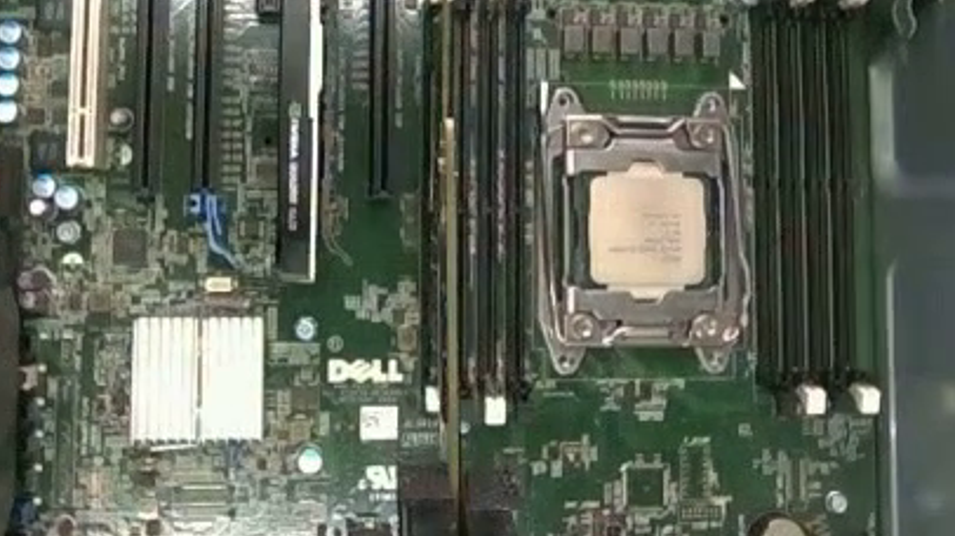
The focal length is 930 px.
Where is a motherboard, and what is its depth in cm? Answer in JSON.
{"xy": [523, 248], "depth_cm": 33.3}
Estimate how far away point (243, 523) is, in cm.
31.9
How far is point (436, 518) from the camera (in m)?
0.14
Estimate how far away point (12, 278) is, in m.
0.30
